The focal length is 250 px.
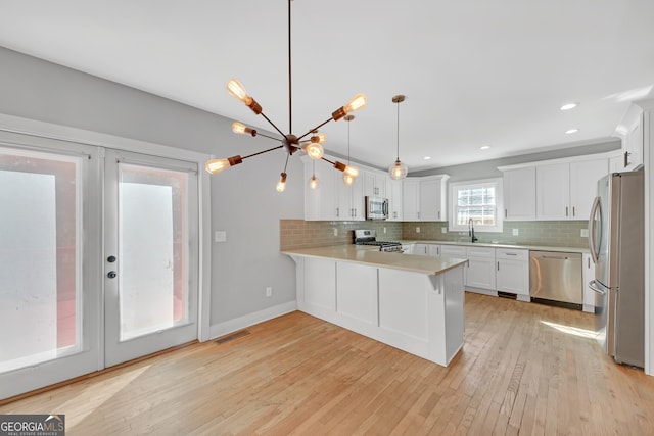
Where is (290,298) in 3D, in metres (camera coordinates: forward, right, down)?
(3.71, -0.53, 1.18)

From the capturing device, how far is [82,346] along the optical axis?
2.16 metres

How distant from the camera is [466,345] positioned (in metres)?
2.70

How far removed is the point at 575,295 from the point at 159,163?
564 cm

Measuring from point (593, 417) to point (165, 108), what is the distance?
4294mm

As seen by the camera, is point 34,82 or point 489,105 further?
point 489,105

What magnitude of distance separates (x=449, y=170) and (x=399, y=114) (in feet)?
10.5

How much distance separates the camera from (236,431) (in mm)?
1618

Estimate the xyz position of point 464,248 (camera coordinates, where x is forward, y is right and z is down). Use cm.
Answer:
(475, 257, 57)

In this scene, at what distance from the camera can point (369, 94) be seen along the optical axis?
2492mm

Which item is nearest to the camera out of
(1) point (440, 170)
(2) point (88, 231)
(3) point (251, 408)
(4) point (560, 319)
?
(3) point (251, 408)

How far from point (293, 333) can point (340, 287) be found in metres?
0.78

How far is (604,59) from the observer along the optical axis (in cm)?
193

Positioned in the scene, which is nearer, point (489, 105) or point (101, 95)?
point (101, 95)

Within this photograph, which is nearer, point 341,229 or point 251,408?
point 251,408

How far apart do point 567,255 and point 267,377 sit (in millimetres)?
4426

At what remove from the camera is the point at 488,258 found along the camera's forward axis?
4.45 m

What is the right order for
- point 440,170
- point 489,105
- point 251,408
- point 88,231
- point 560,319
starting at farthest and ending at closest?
point 440,170
point 560,319
point 489,105
point 88,231
point 251,408

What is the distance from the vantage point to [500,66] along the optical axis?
203cm

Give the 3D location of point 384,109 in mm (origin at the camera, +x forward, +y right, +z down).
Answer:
(2834, 643, -1206)

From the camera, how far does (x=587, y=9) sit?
1.47 metres

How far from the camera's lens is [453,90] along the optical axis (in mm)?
2395

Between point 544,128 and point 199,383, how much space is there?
189 inches
